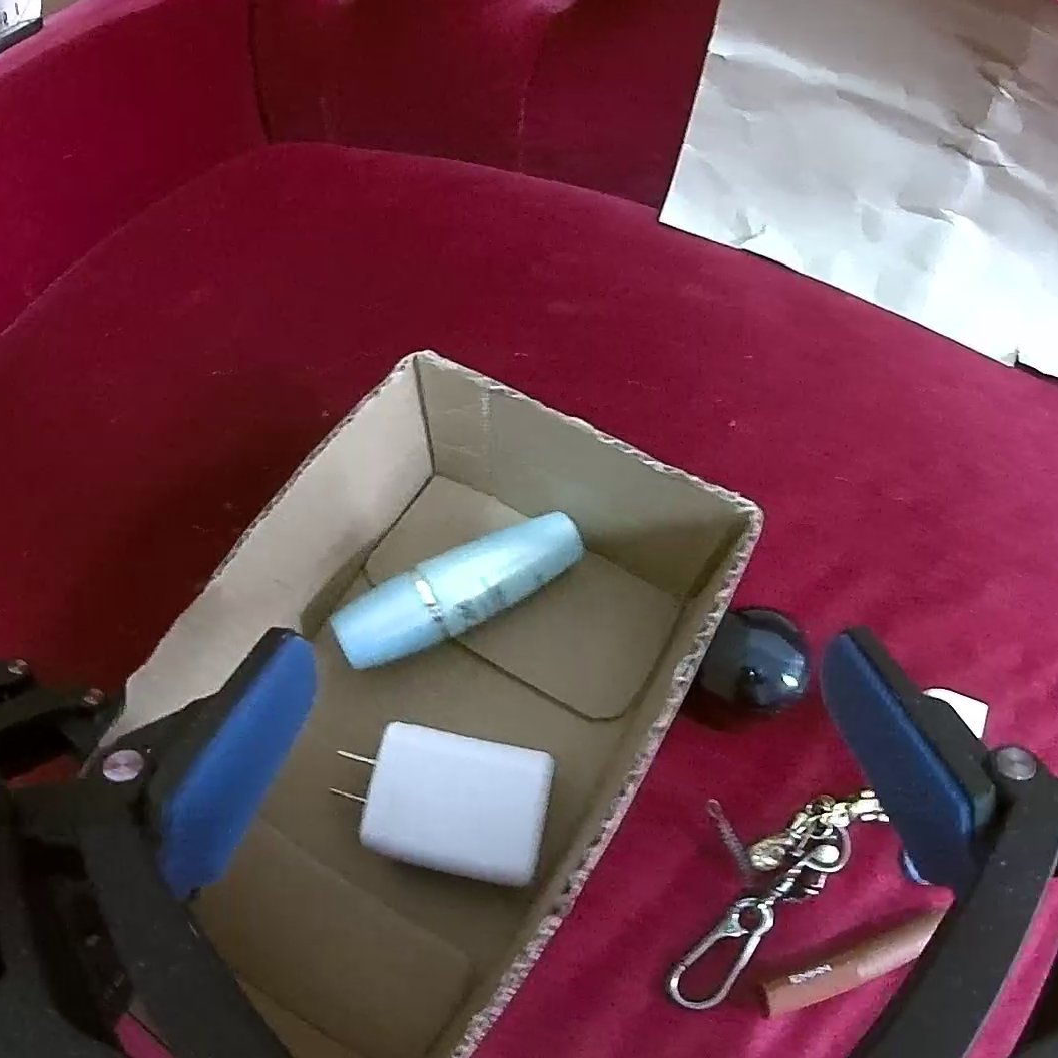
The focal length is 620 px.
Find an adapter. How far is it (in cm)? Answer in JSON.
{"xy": [465, 803], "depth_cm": 15.0}
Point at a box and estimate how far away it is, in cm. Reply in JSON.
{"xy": [585, 452], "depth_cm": 18.4}
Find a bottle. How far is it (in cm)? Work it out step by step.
Location: (465, 602)
Edges: (441, 554), (477, 627)
Span in the image = sqrt((477 - 441)^2 + (627 - 554)^2) = 81 px
Real span ≈ 2.6 cm
Depth = focal length * real span / span in the image = 620 * 2.6 / 81 = 19.9 cm
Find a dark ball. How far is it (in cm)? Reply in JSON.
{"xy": [760, 667], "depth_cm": 17.2}
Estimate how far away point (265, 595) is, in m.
0.162
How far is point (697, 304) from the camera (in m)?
0.318
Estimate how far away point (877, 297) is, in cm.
33.4
